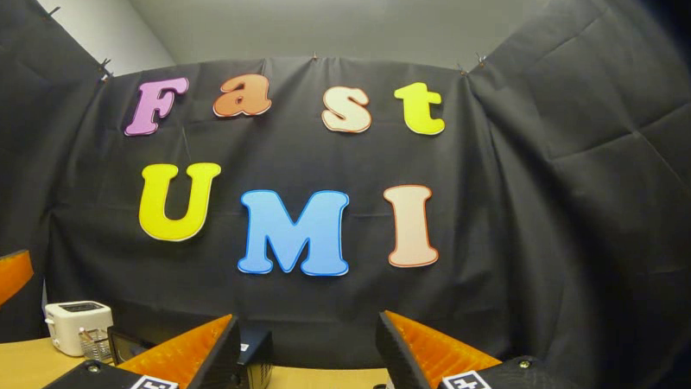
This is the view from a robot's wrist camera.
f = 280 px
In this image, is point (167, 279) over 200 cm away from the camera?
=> no
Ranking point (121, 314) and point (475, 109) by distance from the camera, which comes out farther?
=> point (475, 109)
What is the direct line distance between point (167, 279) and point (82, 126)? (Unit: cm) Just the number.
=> 93.6
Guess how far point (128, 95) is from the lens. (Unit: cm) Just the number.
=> 92.3
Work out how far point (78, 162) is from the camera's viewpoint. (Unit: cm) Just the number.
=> 78.0
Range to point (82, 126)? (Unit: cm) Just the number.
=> 81.0
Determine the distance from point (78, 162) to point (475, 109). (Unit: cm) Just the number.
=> 173.3
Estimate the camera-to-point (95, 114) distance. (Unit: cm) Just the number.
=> 85.6
